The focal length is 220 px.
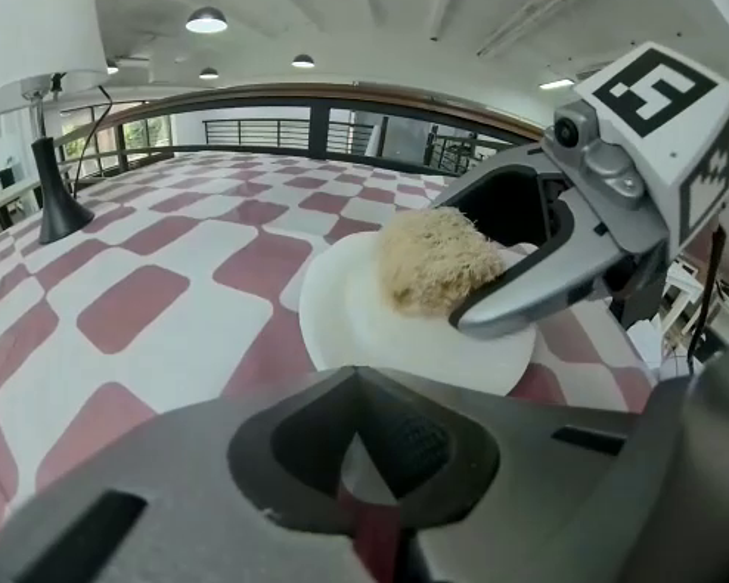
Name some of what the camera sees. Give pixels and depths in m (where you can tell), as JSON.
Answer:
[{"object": "white shade", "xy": [28, 45]}, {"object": "sponge", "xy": [434, 260], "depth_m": 0.124}, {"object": "plate", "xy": [354, 312]}]

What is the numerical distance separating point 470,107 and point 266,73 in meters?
7.34

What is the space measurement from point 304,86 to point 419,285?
80.7 centimetres

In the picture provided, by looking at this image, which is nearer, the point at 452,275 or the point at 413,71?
the point at 452,275

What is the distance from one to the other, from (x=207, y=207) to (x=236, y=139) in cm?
840.1

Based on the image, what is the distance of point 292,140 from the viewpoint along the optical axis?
5.67m

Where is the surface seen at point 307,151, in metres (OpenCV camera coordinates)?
(-0.201, -0.496, 0.678)

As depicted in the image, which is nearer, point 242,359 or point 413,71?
point 242,359

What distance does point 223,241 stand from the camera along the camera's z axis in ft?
0.64

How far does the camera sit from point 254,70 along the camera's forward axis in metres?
4.05

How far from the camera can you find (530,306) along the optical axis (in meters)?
0.10

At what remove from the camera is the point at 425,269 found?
4.88 inches

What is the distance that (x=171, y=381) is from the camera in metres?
0.09

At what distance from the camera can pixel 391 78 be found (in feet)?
14.15

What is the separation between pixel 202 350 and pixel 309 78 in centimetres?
741.4

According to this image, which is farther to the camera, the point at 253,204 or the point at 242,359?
the point at 253,204

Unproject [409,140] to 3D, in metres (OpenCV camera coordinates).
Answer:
(1.422, -4.500, 5.732)

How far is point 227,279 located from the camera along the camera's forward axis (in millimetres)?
157
